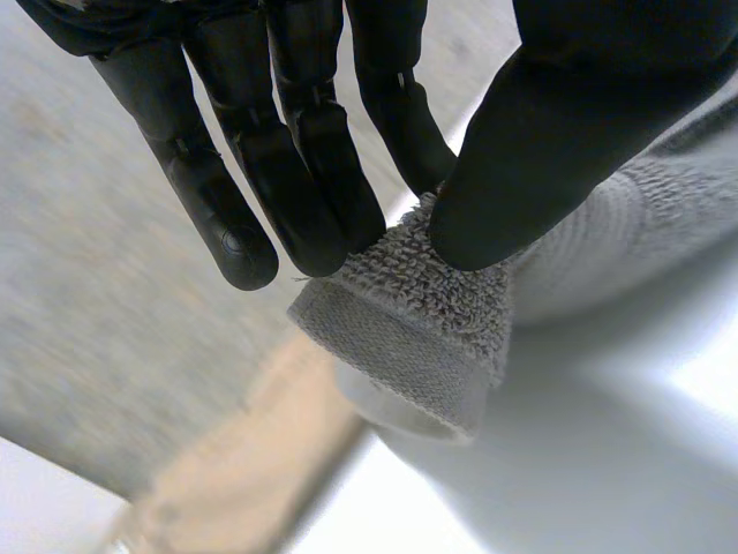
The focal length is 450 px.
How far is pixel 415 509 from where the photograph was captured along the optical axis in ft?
0.754

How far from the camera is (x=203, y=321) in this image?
0.595 meters

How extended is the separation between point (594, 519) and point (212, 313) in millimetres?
525

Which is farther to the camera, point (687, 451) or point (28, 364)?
point (28, 364)

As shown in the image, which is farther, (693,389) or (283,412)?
(283,412)

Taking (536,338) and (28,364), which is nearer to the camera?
(536,338)

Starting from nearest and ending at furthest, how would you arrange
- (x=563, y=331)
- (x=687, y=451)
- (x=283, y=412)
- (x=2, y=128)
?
(x=687, y=451) → (x=563, y=331) → (x=283, y=412) → (x=2, y=128)

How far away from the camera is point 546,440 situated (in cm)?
19.8

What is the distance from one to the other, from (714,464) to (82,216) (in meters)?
0.619

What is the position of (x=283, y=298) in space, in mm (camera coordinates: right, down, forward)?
(-120, 24, 625)

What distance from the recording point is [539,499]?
0.183 metres

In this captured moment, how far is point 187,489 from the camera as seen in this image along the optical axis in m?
0.296

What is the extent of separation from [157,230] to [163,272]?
5.4cm

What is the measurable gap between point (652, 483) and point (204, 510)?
0.830 ft

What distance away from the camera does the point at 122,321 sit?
1.852ft

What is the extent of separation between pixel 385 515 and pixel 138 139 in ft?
1.702

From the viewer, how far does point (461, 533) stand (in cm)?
19.9

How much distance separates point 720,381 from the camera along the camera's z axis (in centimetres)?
15.9

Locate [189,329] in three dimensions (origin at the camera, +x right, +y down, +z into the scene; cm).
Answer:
(-23.6, 6.4, 59.1)

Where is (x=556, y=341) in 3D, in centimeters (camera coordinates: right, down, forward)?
(9.4, 3.0, 22.8)

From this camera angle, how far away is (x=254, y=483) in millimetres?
284

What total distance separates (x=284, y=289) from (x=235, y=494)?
36.4 cm

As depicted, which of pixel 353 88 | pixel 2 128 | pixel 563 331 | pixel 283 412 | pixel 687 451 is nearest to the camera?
pixel 687 451
